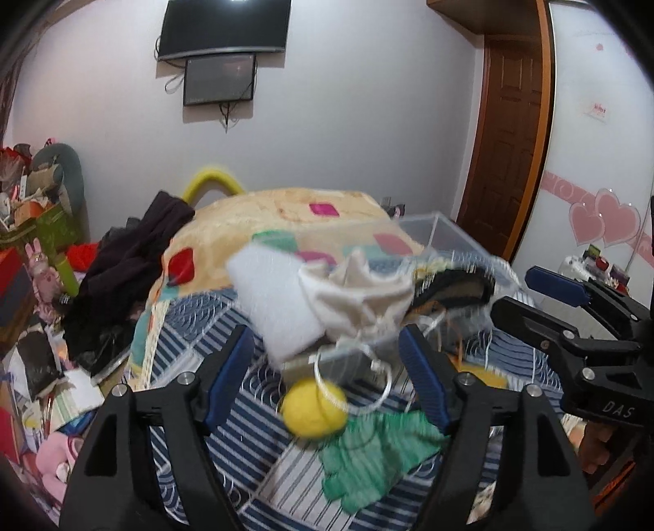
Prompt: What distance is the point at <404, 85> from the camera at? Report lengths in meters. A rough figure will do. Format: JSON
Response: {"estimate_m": 1.4}

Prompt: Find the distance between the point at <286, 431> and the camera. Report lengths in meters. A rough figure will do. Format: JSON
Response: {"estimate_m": 0.2}

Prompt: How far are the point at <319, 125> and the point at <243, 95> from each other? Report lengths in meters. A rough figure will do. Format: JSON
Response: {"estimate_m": 0.5}

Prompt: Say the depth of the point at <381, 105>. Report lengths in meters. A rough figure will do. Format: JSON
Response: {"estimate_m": 1.5}

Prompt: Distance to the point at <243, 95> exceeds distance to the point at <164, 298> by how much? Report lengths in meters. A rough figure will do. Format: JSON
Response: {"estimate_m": 0.6}

